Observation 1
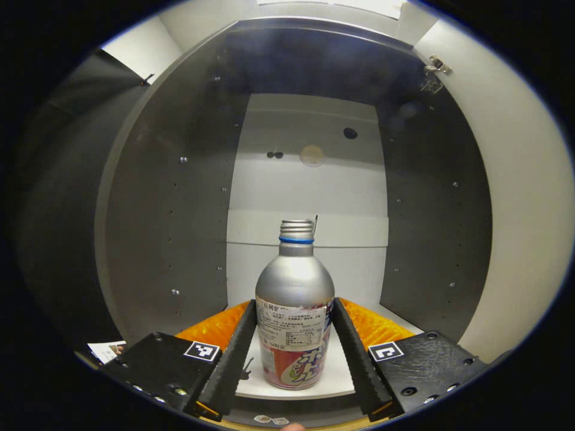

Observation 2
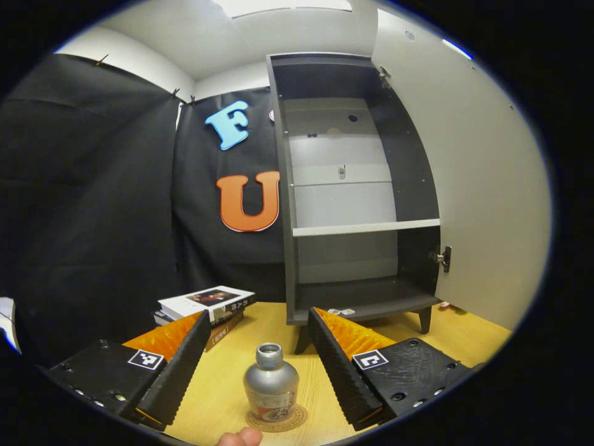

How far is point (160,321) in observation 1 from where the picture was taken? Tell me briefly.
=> 0.127m, roughly.
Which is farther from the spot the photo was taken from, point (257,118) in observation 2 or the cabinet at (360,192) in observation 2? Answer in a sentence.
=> Point (257,118) in observation 2 is the farther one.
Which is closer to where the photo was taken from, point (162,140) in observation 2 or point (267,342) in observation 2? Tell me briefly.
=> Point (267,342) in observation 2, I think.
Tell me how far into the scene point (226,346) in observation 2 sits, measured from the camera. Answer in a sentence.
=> Point (226,346) in observation 2 sits about 0.410m away.
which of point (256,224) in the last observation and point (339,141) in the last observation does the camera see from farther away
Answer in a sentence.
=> That would be point (256,224) in the last observation.
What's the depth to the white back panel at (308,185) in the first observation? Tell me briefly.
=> 0.368m.
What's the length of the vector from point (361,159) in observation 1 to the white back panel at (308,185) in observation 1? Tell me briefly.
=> About 0.141m, straight-line.
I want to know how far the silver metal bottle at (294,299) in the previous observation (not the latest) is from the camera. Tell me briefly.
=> 0.108m or so.
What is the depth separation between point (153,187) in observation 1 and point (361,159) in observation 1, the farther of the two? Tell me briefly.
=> Close to 0.241m.
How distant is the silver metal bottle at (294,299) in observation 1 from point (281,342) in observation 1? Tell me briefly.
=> Roughly 0.043m.
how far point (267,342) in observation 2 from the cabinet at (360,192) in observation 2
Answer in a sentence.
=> I'd say 0.585m.
